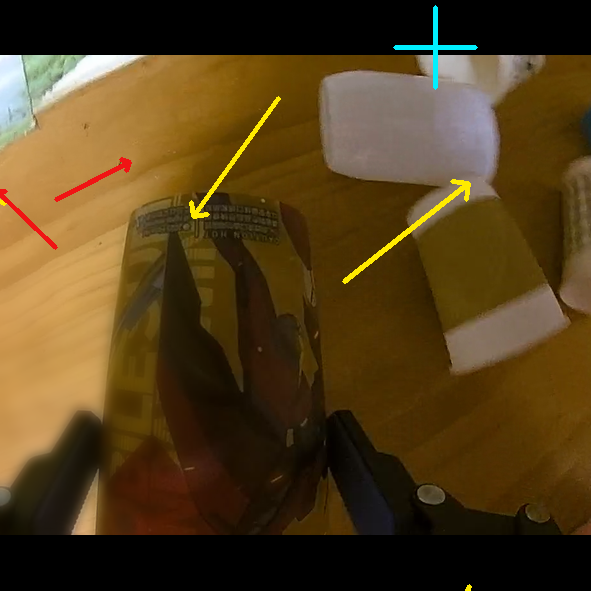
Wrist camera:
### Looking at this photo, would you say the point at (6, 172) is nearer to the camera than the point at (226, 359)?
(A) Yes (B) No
(B) No

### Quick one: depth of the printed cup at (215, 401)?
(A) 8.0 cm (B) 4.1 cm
(A) 8.0 cm

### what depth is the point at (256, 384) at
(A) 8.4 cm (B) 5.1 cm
(A) 8.4 cm

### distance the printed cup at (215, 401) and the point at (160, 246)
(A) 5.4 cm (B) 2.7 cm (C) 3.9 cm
(C) 3.9 cm

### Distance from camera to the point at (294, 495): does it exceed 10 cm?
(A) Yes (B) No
(B) No

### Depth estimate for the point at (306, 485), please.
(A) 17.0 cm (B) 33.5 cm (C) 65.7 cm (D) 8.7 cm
(D) 8.7 cm

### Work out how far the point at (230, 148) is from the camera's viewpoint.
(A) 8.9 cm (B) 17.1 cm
(B) 17.1 cm

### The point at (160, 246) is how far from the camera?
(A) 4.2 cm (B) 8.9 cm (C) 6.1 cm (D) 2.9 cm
(B) 8.9 cm

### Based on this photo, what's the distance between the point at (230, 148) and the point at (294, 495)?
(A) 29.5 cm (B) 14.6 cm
(B) 14.6 cm

